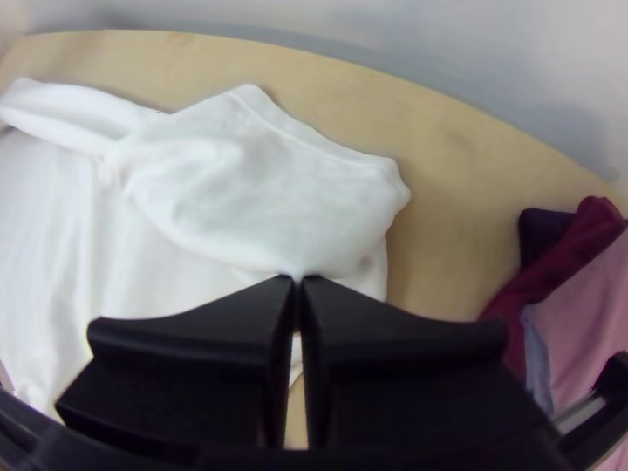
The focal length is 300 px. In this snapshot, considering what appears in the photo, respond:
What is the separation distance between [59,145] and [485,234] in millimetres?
439

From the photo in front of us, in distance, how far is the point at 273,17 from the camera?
0.852 ft

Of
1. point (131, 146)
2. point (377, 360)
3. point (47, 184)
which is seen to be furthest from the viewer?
point (47, 184)

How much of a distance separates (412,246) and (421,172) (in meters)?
0.058

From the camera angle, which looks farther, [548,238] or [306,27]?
[306,27]

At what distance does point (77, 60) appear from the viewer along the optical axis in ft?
0.861

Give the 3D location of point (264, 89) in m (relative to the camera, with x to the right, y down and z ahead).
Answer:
(-0.042, -0.126, 0.236)

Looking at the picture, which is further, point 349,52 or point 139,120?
point 349,52

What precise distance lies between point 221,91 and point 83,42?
29.3 centimetres

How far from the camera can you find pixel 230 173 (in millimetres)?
203

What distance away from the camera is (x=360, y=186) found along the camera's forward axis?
0.658 feet

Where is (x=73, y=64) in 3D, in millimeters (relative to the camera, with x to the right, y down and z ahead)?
(-333, -224, 261)

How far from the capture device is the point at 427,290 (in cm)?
20.8

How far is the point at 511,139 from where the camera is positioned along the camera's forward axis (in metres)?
0.220

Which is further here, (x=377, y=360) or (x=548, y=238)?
(x=548, y=238)

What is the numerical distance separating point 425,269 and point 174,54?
1.036ft

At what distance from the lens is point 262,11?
254mm

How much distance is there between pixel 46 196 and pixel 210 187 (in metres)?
0.230

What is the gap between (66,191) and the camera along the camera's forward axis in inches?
9.20

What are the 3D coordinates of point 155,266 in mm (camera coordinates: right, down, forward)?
(-127, 28, 219)

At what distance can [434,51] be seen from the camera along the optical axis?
246 millimetres

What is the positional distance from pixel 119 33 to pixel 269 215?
13.38 inches

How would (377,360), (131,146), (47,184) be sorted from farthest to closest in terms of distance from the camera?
(47,184) → (131,146) → (377,360)
